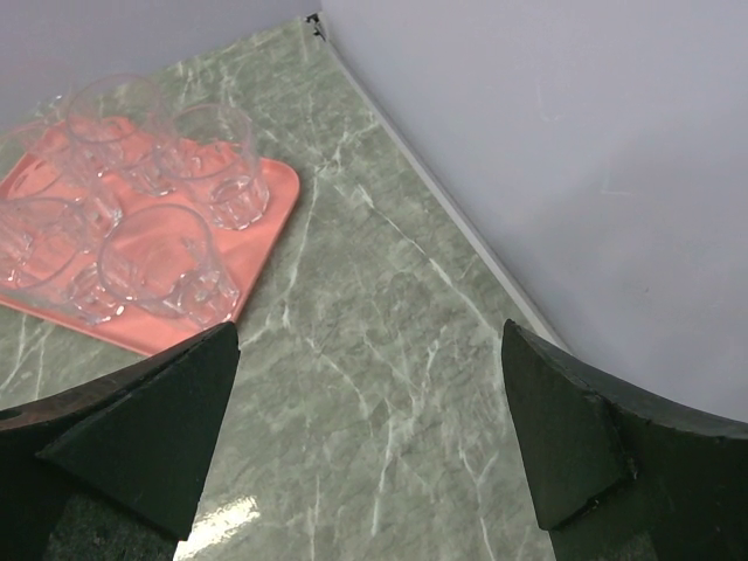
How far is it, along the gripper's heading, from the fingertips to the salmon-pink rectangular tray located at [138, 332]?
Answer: approx. 5.4 inches
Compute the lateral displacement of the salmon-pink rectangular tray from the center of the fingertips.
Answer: left 8.3 inches
